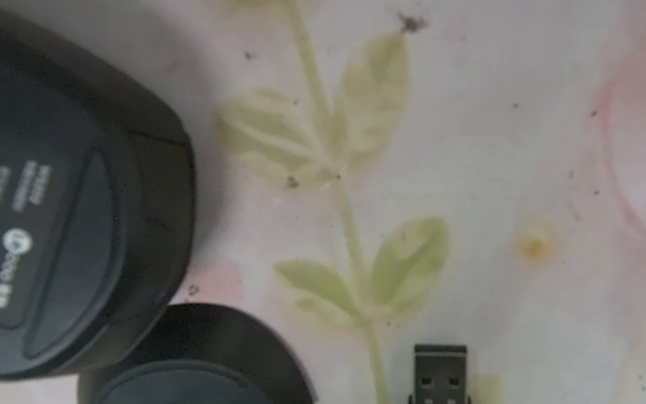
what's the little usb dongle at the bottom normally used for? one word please connecting
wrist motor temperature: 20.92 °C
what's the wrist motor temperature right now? it's 20.92 °c
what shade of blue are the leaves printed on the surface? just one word green
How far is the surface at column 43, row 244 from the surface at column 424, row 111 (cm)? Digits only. 7.0
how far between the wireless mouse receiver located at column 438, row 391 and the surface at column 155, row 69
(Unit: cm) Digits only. 8.6
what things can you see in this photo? a small usb dongle and two dark rounded gripper parts over a surface with a leafy floral pattern.
